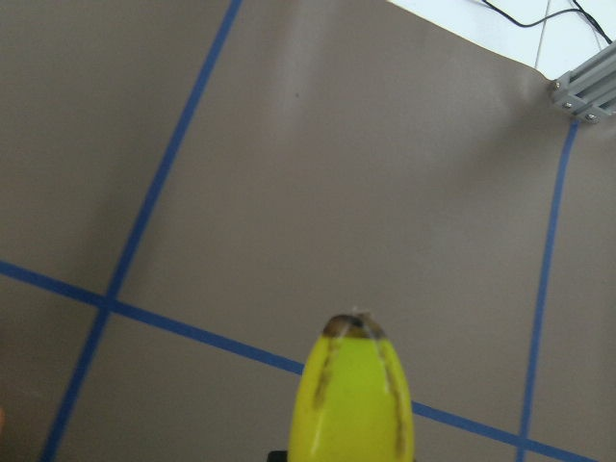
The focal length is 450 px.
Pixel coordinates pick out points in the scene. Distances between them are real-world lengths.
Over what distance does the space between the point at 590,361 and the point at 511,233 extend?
15.6 cm

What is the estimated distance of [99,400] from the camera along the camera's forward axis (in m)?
0.362

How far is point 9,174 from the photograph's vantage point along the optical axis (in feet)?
1.250

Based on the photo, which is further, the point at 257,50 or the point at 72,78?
the point at 257,50

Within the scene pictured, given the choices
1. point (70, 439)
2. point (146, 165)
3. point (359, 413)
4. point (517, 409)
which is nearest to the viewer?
point (359, 413)

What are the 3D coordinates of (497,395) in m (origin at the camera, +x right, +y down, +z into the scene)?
(0.184, 0.158, 0.435)

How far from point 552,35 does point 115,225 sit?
0.690 meters

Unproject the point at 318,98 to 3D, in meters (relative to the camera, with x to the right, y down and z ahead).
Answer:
(0.010, -0.138, 0.459)

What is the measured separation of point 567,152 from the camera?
0.513m

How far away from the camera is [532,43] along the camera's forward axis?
0.674 meters

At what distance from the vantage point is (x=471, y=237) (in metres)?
0.464

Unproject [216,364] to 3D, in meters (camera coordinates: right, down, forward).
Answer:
(-0.079, 0.114, 0.386)

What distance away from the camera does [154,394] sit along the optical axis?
371mm

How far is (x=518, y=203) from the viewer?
48.5 centimetres

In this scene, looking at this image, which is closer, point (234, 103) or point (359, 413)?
point (359, 413)

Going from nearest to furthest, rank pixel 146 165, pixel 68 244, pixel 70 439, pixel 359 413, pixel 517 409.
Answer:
pixel 359 413 → pixel 70 439 → pixel 68 244 → pixel 146 165 → pixel 517 409

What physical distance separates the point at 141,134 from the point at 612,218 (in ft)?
1.695

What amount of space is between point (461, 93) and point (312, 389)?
0.441m

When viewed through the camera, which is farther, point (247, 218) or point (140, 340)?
point (247, 218)

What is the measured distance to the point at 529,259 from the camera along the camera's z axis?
474 mm

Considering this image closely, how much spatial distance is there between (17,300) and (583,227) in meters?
0.564

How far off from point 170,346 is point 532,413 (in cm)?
35.3

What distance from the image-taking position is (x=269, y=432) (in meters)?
0.384
